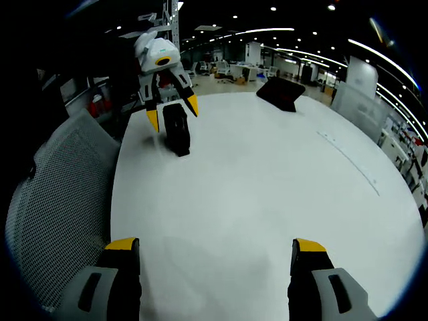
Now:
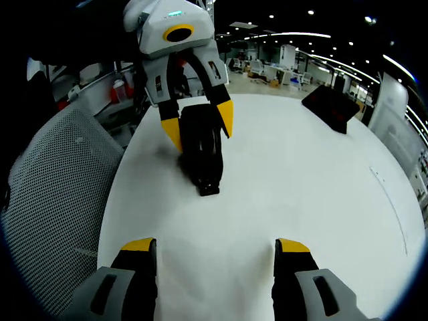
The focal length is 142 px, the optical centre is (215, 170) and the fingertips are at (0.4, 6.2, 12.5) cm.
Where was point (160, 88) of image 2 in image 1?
[147, 92]
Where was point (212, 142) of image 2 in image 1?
[182, 123]
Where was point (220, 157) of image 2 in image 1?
[189, 130]
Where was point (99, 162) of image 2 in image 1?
[102, 157]
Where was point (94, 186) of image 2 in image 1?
[98, 178]
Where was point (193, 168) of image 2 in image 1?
[172, 139]
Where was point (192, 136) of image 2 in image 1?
[170, 119]
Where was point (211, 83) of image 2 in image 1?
[182, 86]
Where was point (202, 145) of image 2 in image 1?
[177, 123]
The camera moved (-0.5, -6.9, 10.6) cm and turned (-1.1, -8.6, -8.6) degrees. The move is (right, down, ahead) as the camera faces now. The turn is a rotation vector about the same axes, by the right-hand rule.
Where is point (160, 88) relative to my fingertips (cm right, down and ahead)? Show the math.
Match in image 1: (147, 92)
Lens distortion: too large to triangulate
Estimated depth ≈ 13.6 cm
Right of the camera ≈ -6.4 cm
Down from the camera ≈ -9.5 cm
From the fingertips = (right, down, depth) − fingertips = (-6.4, -9.5, 13.6) − (0.4, 6.2, 12.5) = (-6.8, -15.7, 1.1) cm
Between the fingers? no
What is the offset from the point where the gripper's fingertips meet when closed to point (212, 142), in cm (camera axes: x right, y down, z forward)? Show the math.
Match in image 1: (182, 123)
Lens distortion: too large to triangulate
Estimated depth ≈ 14.7 cm
Right of the camera = (x − centre x) × depth / focal length = (212 − 215) × 14.7 / 142 = -0.3 cm
Down from the camera = (y − centre y) × depth / focal length = (142 − 170) × 14.7 / 142 = -2.9 cm
From the fingertips = (right, down, depth) − fingertips = (-0.3, -2.9, 14.7) − (0.4, 6.2, 12.5) = (-0.7, -9.1, 2.2) cm
Between the fingers? no
